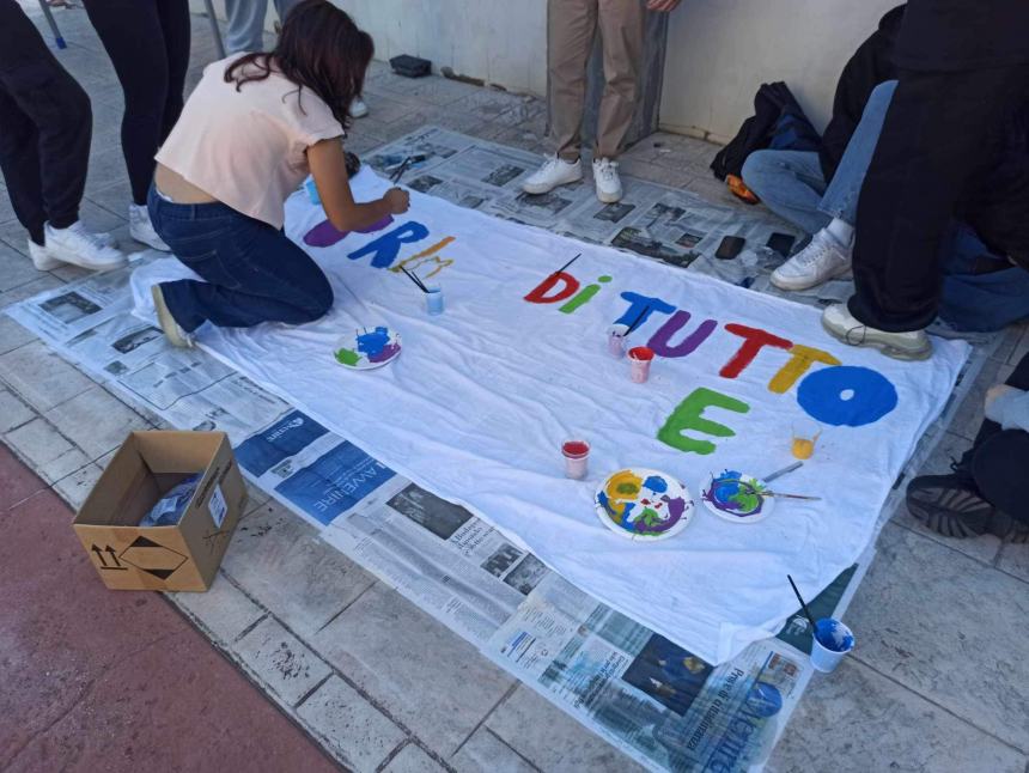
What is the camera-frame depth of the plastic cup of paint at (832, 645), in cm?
145.9
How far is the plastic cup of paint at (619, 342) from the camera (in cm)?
227.9
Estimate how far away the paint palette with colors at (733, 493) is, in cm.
180.0
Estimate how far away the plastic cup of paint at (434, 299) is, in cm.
248.4
